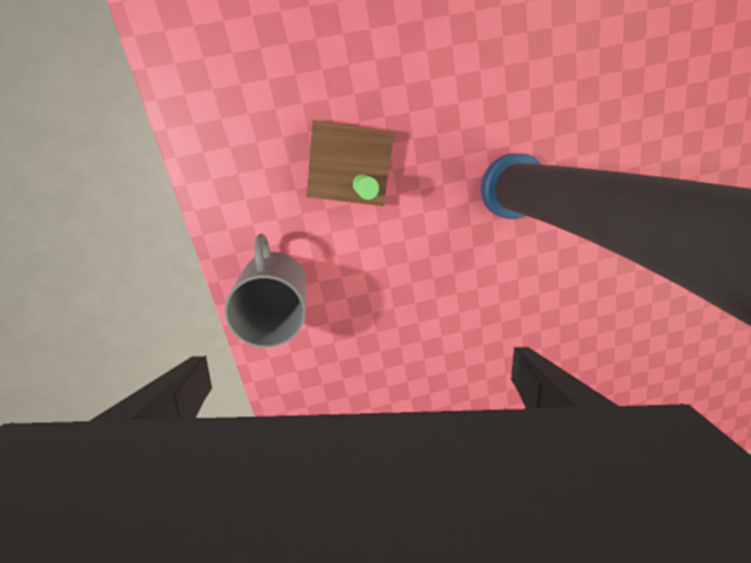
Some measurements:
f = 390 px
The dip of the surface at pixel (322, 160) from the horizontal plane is 0°.
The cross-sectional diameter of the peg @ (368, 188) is 0.025 m.
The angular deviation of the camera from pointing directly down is 20°.
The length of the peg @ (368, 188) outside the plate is 0.056 m.
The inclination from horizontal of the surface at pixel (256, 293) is 0°.
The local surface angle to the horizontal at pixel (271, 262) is 90°.
